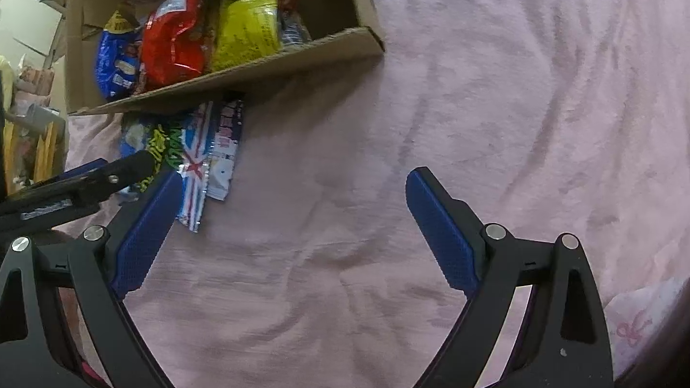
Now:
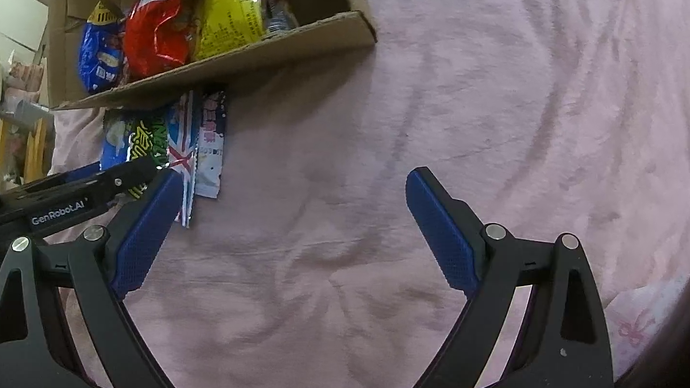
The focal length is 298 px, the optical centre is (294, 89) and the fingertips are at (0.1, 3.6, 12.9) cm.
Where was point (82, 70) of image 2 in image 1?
[100, 78]
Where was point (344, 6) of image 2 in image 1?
[353, 19]
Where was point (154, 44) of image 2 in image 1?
[171, 54]
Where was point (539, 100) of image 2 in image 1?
[540, 107]
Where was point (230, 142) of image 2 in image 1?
[244, 147]
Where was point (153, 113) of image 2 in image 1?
[171, 118]
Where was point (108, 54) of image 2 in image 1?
[126, 62]
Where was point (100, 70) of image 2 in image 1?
[118, 77]
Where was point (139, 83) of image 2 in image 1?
[157, 92]
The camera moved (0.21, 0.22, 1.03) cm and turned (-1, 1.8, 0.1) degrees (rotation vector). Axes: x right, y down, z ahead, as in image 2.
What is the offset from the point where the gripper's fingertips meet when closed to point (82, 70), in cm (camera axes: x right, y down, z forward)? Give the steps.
Match in image 1: (100, 78)
Lens distortion: too large to triangulate
Depth by eye ≈ 21.8 cm
Right of the camera ≈ -18.9 cm
Down from the camera ≈ -1.6 cm
Offset = (right, down, depth) − fingertips = (-18.9, -1.6, 21.8) − (0.1, 3.6, 12.9) = (-19.0, -5.2, 8.9) cm
Between the fingers? no
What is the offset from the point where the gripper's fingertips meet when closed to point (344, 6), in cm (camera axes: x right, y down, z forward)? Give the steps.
Match in image 1: (353, 19)
Lens distortion: small
With the camera's turn undone = (353, 19) rotated by (1, -1.8, -0.1) degrees = (343, 14)
Disparity in y = 14 − 6 = 8 px, too small to triangulate
Depth by eye ≈ 20.6 cm
Right of the camera ≈ 3.6 cm
Down from the camera ≈ -6.0 cm
Offset = (right, down, depth) − fingertips = (3.6, -6.0, 20.6) − (0.1, 3.6, 12.9) = (3.5, -9.6, 7.7) cm
Between the fingers? no
